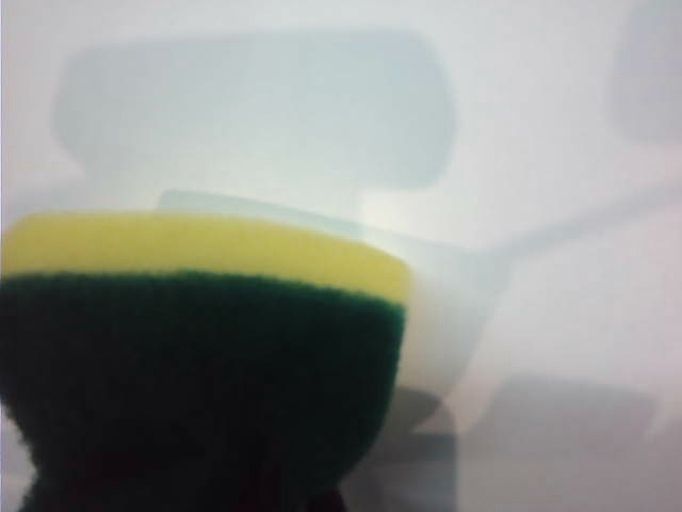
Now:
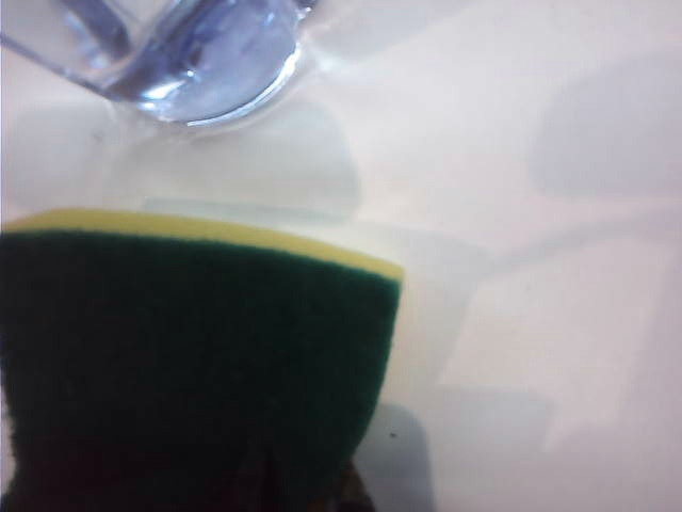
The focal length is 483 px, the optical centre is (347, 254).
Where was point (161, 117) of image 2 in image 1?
out of view
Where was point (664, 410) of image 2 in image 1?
out of view
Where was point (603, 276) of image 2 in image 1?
out of view
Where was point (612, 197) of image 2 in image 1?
out of view
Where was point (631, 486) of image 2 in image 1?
out of view
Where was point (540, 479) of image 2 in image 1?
out of view
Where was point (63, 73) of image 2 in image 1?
out of view
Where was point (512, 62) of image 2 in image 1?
out of view
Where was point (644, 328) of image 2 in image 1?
out of view
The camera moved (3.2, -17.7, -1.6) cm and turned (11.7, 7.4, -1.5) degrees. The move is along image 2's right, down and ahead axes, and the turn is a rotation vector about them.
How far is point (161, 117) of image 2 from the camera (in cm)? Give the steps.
Match in image 1: out of view, so can't triangulate
Estimated depth: about 10.9 cm
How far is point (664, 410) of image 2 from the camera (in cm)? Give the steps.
Match in image 1: out of view, so can't triangulate
Estimated depth: about 9.4 cm
